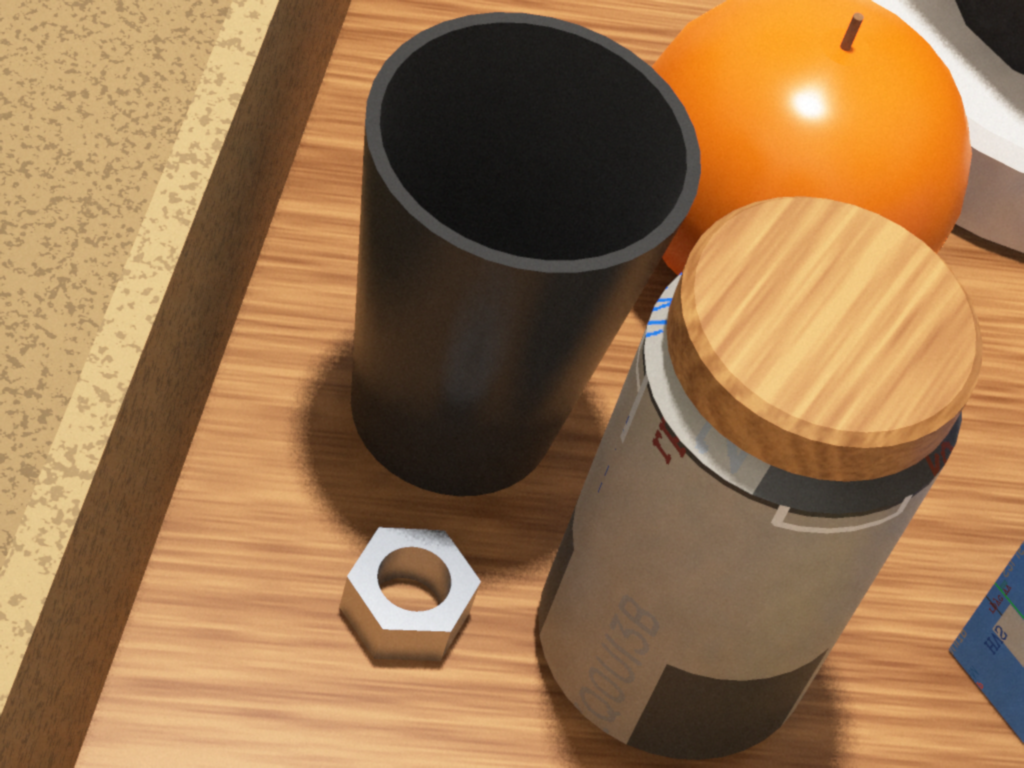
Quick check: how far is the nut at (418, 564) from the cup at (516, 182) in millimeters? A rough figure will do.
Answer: 89 mm
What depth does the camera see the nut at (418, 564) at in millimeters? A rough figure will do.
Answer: 527 mm
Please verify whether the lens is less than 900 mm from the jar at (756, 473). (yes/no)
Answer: yes
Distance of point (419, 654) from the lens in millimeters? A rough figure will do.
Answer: 518 mm
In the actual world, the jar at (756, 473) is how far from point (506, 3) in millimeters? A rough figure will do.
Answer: 249 mm
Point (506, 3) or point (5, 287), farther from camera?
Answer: point (506, 3)
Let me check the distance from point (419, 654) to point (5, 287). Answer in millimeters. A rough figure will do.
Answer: 133 mm
